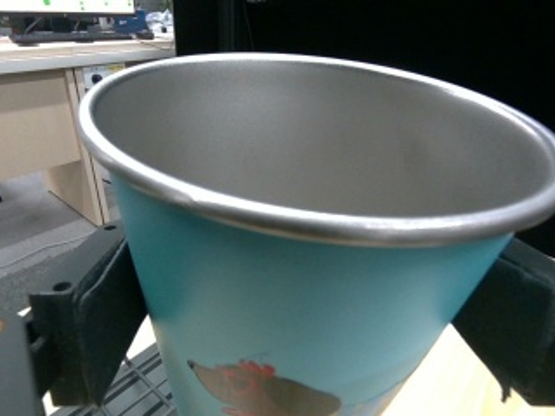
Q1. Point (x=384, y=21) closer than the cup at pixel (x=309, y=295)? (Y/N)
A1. N

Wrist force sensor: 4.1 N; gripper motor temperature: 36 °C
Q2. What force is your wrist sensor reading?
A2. My wrist force sensor is reading 4.1 N.

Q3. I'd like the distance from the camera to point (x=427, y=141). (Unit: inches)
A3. approximately 3.9 inches

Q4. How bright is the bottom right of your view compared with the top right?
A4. The bottom right is brightly lit, while the top right is almost black.

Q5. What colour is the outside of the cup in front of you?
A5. Turquoise blue

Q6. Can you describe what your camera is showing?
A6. A metal-rimmed cup with a cartoon animal printed on its side sits between two dark gripper fingers, with an office desk in the background.

